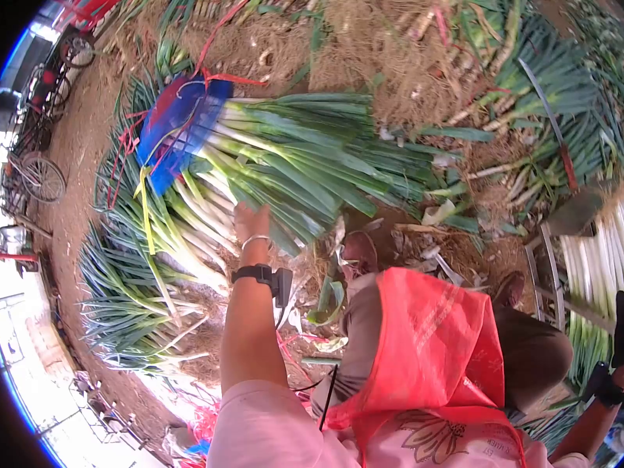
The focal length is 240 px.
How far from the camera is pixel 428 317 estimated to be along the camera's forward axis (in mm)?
255

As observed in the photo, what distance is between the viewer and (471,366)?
30.2 cm

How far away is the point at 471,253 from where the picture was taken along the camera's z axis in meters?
0.626

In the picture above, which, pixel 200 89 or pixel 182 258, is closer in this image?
pixel 200 89

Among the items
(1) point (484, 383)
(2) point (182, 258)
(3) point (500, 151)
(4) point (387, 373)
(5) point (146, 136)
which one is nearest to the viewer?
(4) point (387, 373)

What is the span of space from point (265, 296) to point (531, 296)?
89.7 centimetres

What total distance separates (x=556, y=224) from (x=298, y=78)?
105.7 cm

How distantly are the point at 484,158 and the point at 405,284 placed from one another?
0.535m

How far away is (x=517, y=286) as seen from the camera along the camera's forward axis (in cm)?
57.8

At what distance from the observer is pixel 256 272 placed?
0.379 metres

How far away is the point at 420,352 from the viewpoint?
9.18 inches

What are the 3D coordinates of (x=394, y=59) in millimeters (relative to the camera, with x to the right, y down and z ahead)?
(178, -404, 420)

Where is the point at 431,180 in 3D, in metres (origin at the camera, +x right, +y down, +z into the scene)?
(0.344, -0.155, 0.619)

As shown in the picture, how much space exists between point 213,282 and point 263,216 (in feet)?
1.366

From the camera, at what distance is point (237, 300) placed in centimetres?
32.1

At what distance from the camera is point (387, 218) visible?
0.663 m

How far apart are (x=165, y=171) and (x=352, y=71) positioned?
2.133 ft

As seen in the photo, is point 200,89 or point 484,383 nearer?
point 484,383

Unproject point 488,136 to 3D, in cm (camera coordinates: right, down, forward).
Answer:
(51.3, -28.8, 52.3)

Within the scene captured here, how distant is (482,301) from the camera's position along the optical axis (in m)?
0.263

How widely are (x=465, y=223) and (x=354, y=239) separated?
346 mm

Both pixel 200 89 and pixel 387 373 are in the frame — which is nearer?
pixel 387 373

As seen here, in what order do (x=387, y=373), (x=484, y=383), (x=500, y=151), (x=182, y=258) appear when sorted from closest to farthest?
(x=387, y=373) < (x=484, y=383) < (x=500, y=151) < (x=182, y=258)
